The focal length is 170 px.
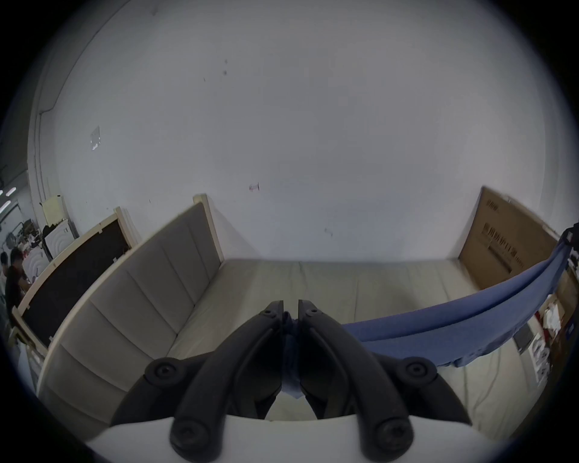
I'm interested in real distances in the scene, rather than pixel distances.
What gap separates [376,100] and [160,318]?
3.674 feet

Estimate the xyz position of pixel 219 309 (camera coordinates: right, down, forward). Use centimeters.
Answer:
(-28.6, 31.6, 61.8)

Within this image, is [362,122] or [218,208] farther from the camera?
[218,208]

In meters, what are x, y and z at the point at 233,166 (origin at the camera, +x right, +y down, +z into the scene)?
(-0.244, -0.286, 0.688)

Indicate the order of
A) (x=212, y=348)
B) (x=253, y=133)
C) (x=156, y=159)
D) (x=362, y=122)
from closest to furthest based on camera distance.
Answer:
(x=212, y=348), (x=362, y=122), (x=253, y=133), (x=156, y=159)

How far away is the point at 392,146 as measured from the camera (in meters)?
0.560

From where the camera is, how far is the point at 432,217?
67.2 cm

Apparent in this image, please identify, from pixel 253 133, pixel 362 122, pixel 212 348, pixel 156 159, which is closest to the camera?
pixel 212 348

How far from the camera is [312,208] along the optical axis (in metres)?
0.743

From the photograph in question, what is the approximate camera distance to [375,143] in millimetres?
568

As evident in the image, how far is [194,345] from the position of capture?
0.465 metres

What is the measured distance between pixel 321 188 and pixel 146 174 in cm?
98.0

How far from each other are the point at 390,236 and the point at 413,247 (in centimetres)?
17.9

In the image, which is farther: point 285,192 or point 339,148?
point 285,192

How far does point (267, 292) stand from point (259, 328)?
2.158ft

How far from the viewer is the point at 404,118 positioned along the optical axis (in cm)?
48.8

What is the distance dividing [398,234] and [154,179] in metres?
1.343

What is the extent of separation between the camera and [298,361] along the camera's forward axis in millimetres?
88

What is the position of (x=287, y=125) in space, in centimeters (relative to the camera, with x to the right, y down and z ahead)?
(-0.7, -41.2, 58.3)

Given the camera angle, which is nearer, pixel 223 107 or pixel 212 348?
pixel 212 348

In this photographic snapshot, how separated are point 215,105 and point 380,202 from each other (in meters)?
0.830

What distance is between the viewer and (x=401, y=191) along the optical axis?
64.4 centimetres

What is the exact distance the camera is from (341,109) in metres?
0.524
